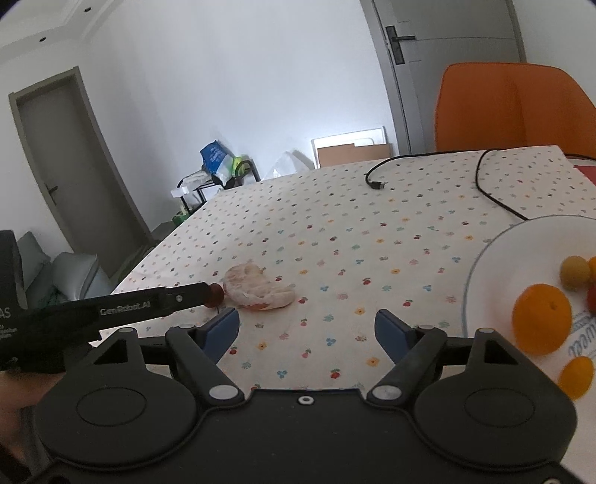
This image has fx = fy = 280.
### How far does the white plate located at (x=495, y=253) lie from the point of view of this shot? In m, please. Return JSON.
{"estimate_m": 0.16}

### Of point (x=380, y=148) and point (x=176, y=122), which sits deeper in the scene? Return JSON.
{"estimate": "point (x=176, y=122)"}

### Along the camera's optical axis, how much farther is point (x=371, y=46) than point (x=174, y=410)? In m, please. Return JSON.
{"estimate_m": 1.17}

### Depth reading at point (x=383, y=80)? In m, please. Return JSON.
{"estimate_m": 1.32}

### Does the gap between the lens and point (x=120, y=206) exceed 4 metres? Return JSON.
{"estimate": false}

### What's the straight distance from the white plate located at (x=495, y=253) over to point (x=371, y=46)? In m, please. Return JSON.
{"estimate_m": 1.55}

